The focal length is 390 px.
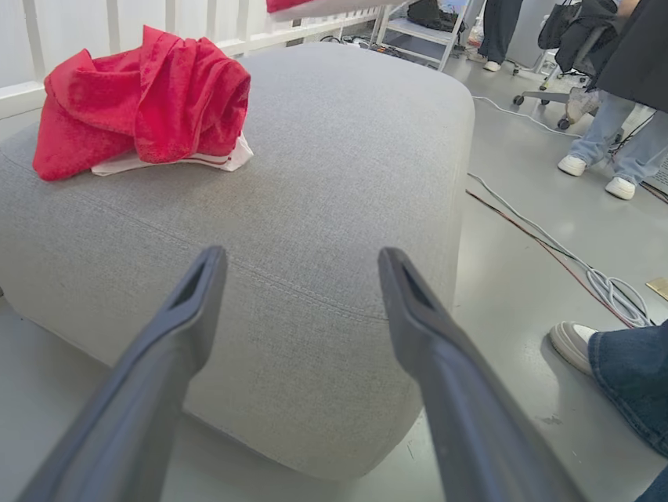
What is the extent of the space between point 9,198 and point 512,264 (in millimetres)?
1106

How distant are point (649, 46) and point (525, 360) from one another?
141.3 centimetres

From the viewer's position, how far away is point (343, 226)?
1.228ft

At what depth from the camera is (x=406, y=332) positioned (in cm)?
9.1

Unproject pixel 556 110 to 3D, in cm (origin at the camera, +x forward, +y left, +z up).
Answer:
(293.1, -162.2, 102.8)

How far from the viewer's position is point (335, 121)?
539 mm

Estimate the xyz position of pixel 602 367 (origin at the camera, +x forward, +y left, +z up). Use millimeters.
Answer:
(762, -496, -216)

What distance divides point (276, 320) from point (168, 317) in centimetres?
25.1

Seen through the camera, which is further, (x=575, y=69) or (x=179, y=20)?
(x=575, y=69)

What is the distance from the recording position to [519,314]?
92.9 centimetres

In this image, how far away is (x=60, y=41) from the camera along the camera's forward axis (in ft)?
2.570

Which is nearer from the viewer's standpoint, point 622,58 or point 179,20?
point 179,20

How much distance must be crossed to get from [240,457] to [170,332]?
509 millimetres

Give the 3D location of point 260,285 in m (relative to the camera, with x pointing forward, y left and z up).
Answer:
(0.329, 0.064, -0.030)

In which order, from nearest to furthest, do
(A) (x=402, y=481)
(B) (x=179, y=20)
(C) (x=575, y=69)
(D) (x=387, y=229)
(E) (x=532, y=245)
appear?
1. (D) (x=387, y=229)
2. (A) (x=402, y=481)
3. (B) (x=179, y=20)
4. (E) (x=532, y=245)
5. (C) (x=575, y=69)

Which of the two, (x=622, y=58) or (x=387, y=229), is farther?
(x=622, y=58)

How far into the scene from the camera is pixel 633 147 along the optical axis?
1745 mm

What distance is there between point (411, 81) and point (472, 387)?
2.949ft

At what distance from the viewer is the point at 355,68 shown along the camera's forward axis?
32.35 inches

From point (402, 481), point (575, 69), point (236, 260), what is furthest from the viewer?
point (575, 69)

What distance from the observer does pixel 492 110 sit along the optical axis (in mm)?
2527

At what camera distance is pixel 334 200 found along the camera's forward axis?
39.8cm

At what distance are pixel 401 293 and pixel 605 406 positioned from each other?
886mm
